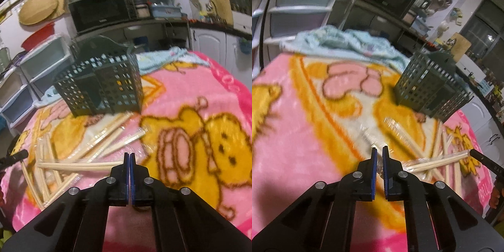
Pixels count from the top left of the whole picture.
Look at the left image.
Question: In terms of depth, which comes first from the camera: point x=198, y=38 or point x=214, y=91?
A. point x=214, y=91 B. point x=198, y=38
Answer: A

Question: Tell me if the pink cartoon blanket @ x=227, y=101 is nearer to the camera than 30 cm.
A. No B. Yes
Answer: B

Question: In the actual world, the dark green perforated utensil caddy @ x=101, y=87 is how far from the pink cartoon blanket @ x=227, y=101?
A. 17 cm B. 38 cm C. 26 cm D. 12 cm
Answer: C

Question: Compute the depth of the dark green perforated utensil caddy @ x=101, y=87 in camera coordinates.
A. 20 cm B. 42 cm C. 84 cm
Answer: A

Question: From where this photo was taken, how far away is point x=107, y=49?
A. 21 cm B. 45 cm
Answer: A

Question: Checking: how far is point x=107, y=192 from point x=214, y=91?
A. 120 cm B. 29 cm C. 59 cm D. 245 cm
Answer: B

